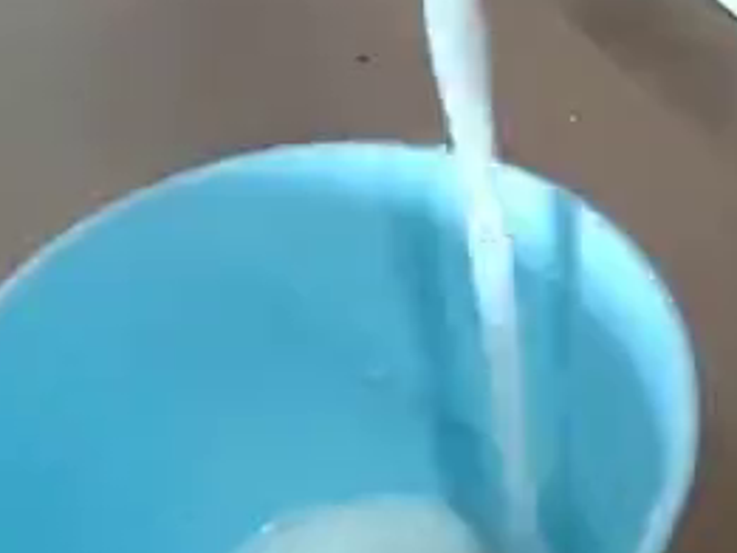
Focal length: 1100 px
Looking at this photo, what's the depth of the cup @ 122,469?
13.4 centimetres

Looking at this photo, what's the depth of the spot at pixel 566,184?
26.4 centimetres

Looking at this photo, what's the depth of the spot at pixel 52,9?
37.7 centimetres

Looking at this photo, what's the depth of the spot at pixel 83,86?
33.2 centimetres

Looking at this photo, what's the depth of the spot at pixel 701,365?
21.2 centimetres

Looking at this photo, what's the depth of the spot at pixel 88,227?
12.3 centimetres

